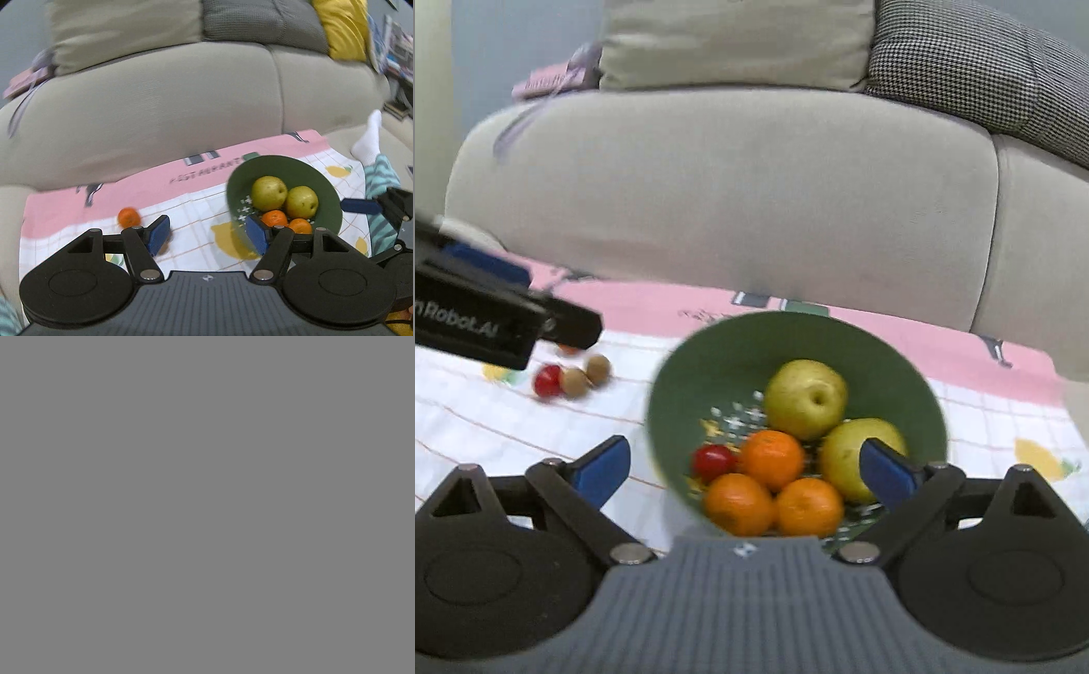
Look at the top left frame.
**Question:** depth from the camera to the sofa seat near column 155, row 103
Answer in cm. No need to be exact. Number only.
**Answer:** 41

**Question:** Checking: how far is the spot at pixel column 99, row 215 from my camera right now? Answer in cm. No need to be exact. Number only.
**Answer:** 34

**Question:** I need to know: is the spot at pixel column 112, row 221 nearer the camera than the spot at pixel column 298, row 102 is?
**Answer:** Yep

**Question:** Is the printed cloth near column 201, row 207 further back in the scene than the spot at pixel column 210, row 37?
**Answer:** Nope

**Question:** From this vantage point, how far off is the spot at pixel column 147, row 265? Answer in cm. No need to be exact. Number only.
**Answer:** 6

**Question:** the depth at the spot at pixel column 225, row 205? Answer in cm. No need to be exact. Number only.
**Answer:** 36

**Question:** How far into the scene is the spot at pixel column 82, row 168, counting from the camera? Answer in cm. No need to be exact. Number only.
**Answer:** 41

